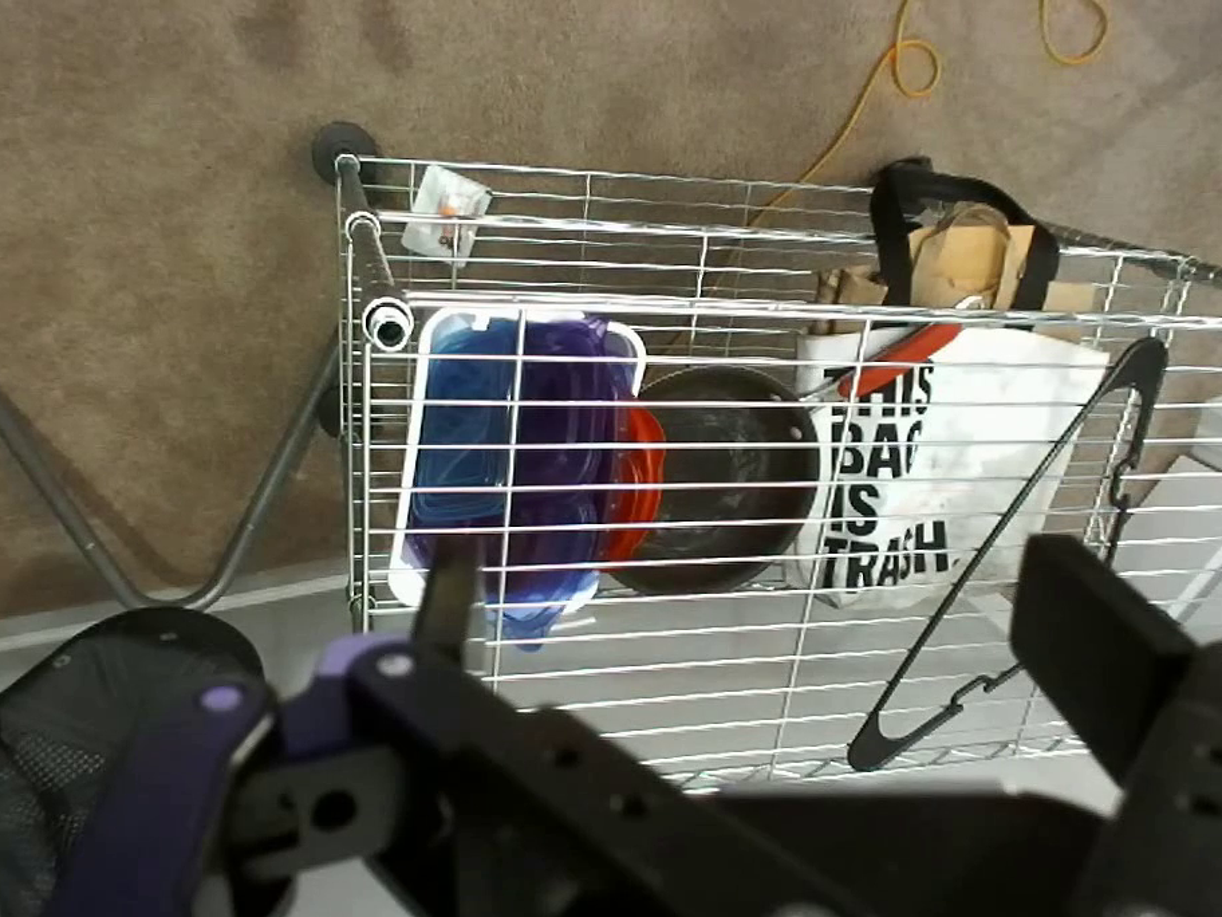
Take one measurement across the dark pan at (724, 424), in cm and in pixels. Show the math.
Real size ~ 21.7 cm
Edge pixels: (702, 591), (740, 367)
Size in the image = sqrt((740 - 702)**2 + (591 - 367)**2) = 227 px
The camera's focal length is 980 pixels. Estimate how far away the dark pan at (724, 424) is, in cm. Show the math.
Depth = focal length * real size / size in the image = 980 * 21.7 / 227 = 93.7 cm
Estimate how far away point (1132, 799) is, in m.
0.09
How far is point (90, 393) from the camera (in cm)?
153.0
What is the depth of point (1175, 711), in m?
0.10
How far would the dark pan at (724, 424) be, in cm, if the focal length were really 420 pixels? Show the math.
Depth = focal length * real size / size in the image = 420 * 21.7 / 227 = 40.1 cm
